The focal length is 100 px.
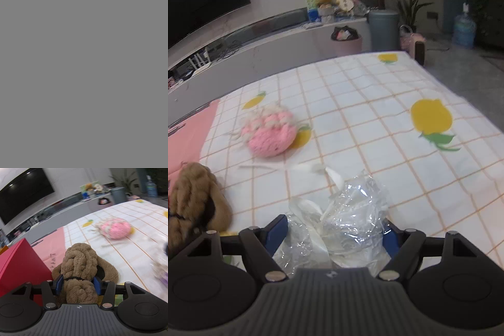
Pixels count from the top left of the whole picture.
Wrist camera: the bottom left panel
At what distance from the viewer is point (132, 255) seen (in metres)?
0.174

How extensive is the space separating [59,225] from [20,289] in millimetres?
1571

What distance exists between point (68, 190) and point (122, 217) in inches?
60.94

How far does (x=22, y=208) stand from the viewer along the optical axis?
1327 mm

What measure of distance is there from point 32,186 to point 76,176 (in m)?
0.778

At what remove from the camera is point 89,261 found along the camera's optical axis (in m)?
0.137

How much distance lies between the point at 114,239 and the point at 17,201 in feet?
5.906

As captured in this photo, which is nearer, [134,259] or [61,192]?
[134,259]

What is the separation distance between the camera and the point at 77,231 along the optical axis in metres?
0.349

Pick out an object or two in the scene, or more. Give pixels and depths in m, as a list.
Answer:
- red box (11, 262): 0.100 m
- brown knotted plush (81, 258): 0.135 m
- pink mat (53, 240): 0.369 m

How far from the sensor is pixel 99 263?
0.509 feet

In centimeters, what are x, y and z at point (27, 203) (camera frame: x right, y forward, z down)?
(-95.0, 131.1, -85.2)

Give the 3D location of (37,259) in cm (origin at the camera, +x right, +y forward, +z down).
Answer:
(-9.0, 17.2, 1.4)

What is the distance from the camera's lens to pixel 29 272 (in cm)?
13.0

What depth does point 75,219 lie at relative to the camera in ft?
5.021

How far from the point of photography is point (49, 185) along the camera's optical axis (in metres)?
1.247

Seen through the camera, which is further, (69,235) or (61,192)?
(61,192)

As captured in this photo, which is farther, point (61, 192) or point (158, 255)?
point (61, 192)
